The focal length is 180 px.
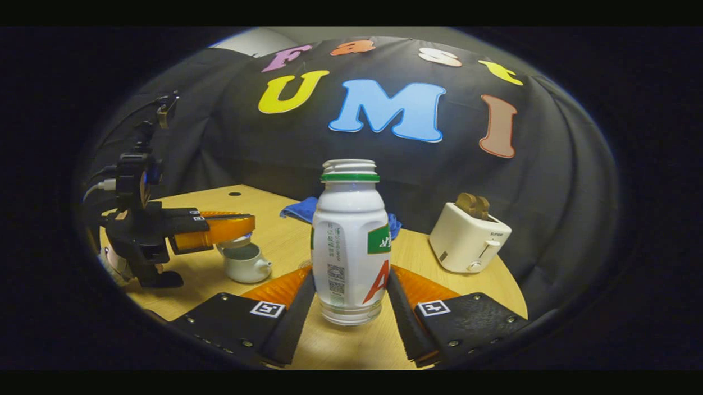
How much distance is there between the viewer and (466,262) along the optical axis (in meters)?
0.32

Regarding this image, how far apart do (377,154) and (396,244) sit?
1.037 feet

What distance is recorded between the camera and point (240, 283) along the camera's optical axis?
0.20 meters

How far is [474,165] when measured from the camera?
47.8 cm

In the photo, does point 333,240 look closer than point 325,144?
Yes

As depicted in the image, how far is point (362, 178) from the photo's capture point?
0.364ft

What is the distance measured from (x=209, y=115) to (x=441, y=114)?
1.05m

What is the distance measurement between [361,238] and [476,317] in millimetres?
82

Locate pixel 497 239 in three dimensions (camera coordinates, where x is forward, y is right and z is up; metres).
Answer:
(0.291, 0.310, -0.090)

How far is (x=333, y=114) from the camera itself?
1.906 ft

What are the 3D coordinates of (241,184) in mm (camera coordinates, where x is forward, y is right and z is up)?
(788, -535, 87)

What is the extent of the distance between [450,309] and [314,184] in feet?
2.10

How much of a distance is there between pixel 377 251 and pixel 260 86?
0.96 m

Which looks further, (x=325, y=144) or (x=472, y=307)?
(x=325, y=144)

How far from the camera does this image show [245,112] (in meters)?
0.69

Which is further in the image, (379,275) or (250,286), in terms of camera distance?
(250,286)

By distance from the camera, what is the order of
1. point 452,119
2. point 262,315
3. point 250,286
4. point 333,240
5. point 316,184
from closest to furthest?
point 262,315, point 333,240, point 250,286, point 452,119, point 316,184

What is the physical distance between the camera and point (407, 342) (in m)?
0.06

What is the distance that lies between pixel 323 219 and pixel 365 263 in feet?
0.13

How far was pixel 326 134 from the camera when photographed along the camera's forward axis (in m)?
0.61

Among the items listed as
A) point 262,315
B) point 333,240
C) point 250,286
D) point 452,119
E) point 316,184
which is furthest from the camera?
point 316,184

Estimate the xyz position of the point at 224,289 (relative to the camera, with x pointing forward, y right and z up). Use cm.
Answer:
(18.4, -18.2, -14.2)

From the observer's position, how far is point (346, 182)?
0.362 feet
